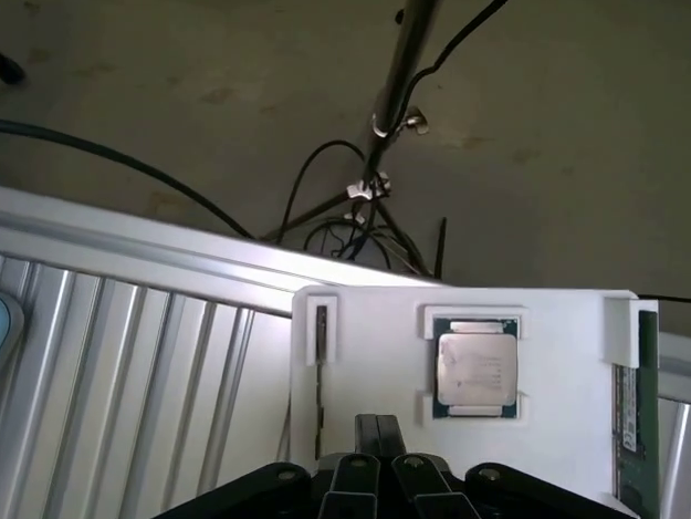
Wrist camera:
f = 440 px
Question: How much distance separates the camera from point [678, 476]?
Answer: Point [678, 476] sits 251 mm from the camera.

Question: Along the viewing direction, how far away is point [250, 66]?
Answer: Point [250, 66] is at a depth of 1151 mm.

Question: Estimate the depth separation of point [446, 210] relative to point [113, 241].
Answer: The front-to-back separation from point [113, 241] back to point [446, 210] is 887 mm.

